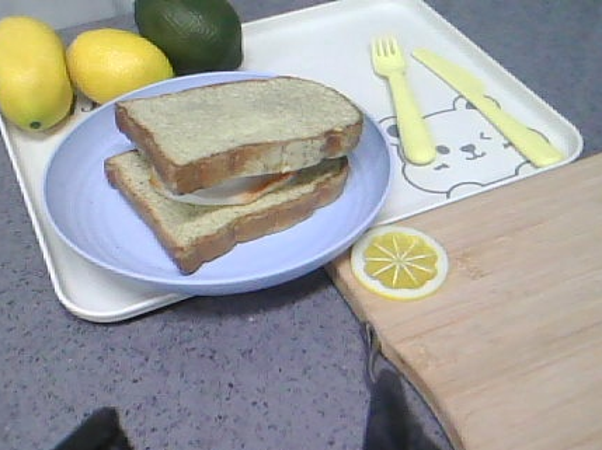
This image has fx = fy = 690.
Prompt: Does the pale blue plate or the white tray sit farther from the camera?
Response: white tray

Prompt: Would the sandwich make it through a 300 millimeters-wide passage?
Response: yes

